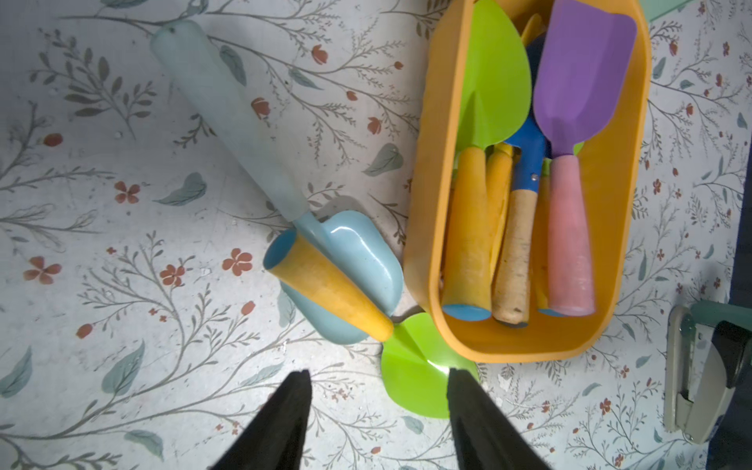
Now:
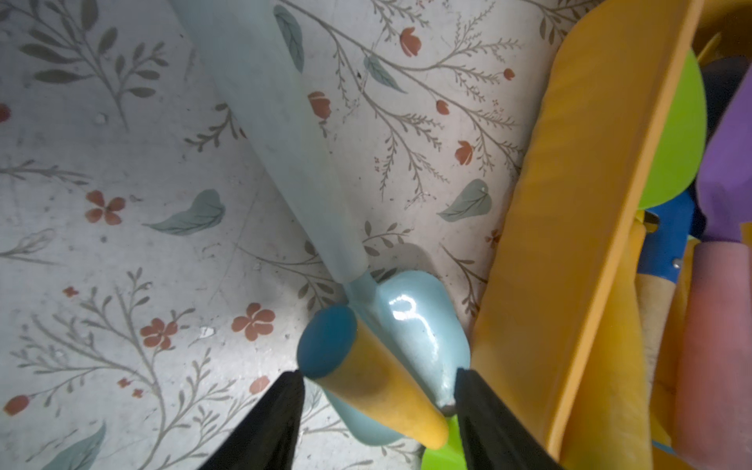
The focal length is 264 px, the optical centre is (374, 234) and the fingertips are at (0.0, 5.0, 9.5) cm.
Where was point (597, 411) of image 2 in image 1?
[453, 261]
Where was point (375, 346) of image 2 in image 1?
[312, 250]
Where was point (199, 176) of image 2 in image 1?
[186, 164]
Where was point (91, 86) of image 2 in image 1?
[110, 115]
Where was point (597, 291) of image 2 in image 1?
[441, 188]
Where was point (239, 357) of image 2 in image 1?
[230, 288]
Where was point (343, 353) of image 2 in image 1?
[287, 249]
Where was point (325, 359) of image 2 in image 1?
[277, 256]
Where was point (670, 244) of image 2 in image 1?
[529, 166]
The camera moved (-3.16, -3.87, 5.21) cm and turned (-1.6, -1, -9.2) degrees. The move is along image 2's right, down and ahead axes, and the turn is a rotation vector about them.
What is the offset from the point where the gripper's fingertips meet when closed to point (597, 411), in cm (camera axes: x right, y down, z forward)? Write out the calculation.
In image 1: (453, 261)
Lens distortion: small
Without the rotation = (453, 261) rotated by (1.6, 1, 9.2) degrees = (453, 266)
Shift in y = 266 − 411 = -145 px
Pixels from centre = 266 − 234 = 32 px
Depth = (focal length × move down − pixels from centre × move ahead) / shift = (264 × (-3.87) − 32 × 5.21) / (-145) = (-1021.68 − 166.72) / (-145) = -1188.4 / (-145) = 8.2 cm
Right of the camera ≈ 7.0 cm
Down from the camera ≈ 5.2 cm
From the fingertips = (right, down, depth) − fingertips = (7.0, 5.2, 8.2) − (0.0, 5.0, 9.5) = (7.0, 0.2, -1.3) cm
Between the fingers? no
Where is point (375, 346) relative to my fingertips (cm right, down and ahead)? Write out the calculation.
In image 1: (312, 250)
Lens distortion: small
Without the rotation = (312, 250) rotated by (1.6, 1, 9.2) degrees = (316, 233)
Shift in y = 233 − 346 = -113 px
Pixels from centre = 233 − 234 = -1 px
Depth = (focal length × move down − pixels from centre × move ahead) / shift = (264 × (-3.87) − (-1) × 5.21) / (-113) = (-1021.68 − (-5.21)) / (-113) = -1016.47 / (-113) = 9.0 cm
Right of the camera ≈ 0.0 cm
Down from the camera ≈ 3.6 cm
From the fingertips = (right, down, depth) − fingertips = (0.0, 3.6, 9.0) − (0.0, 5.0, 9.5) = (0.0, -1.4, -0.5) cm
Between the fingers? maybe
